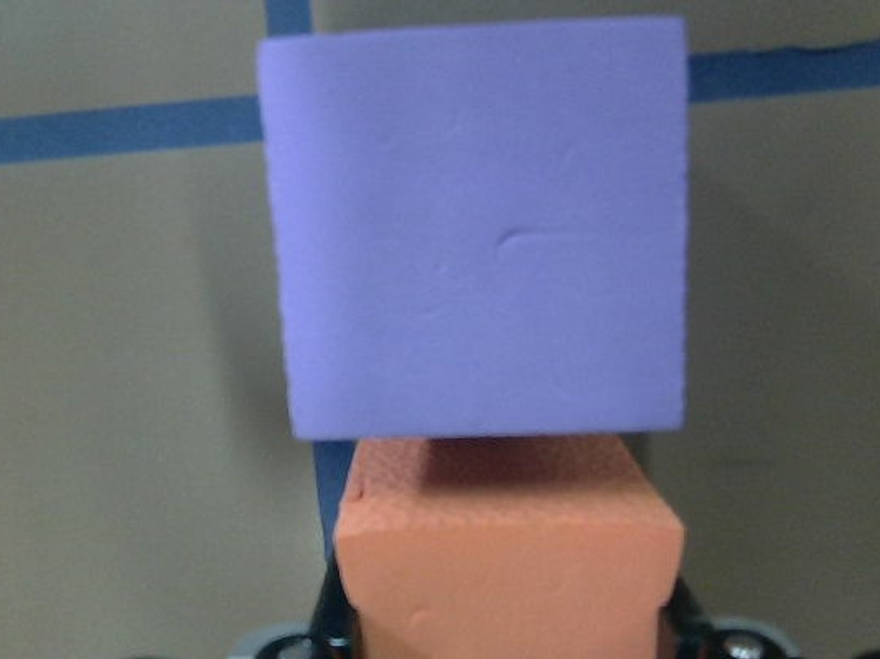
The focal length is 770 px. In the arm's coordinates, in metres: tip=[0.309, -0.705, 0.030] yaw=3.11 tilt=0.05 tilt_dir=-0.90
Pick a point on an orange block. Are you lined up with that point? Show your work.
Orange block: pixel (505, 612)
Going straight down, the gripper lands at: (499, 580)
Offset right in the picture ≈ 0.001 m
Offset up in the picture ≈ 0.006 m, after correcting for the viewing angle (in raw pixels, the point is below the landing spot)
Picture right, in the arm's axes = (cos(yaw), sin(yaw)) = (cos(3.11), sin(3.11)) = (-1.000, 0.032)
Picture up, in the arm's axes = (-sin(yaw), cos(yaw)) = (-0.032, -1.000)
Move = offset right × picture right + offset up × picture up = 0.001 × (-1.000, 0.032) + 0.006 × (-0.032, -1.000) = (-0.001, -0.006) m
Target = tip + move = (0.309, -0.705) + (-0.001, -0.006) = (0.308, -0.711) m
Distance to move = √((-0.001)² + (-0.006)²) = 0.006 m
Lined up (within 0.02 m)? 0.006 < 0.02, so yes
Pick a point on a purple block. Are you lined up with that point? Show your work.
Purple block: pixel (480, 223)
Going straight down, the gripper lands at: (499, 580)
Offset right in the picture ≈ -0.002 m
Offset up in the picture ≈ 0.070 m
Picture right, in the arm's axes = (cos(yaw), sin(yaw)) = (cos(3.11), sin(3.11)) = (-1.000, 0.032)
Picture up, in the arm's axes = (-sin(yaw), cos(yaw)) = (-0.032, -1.000)
Move = offset right × picture right + offset up × picture up = -0.002 × (-1.000, 0.032) + 0.070 × (-0.032, -1.000) = (0.000, -0.070) m
Target = tip + move = (0.309, -0.705) + (0.000, -0.070) = (0.309, -0.775) m
Distance to move = √(0.000² + (-0.070)²) = 0.070 m
Lined up (within 0.02 m)? 0.070 ≥ 0.02, so no
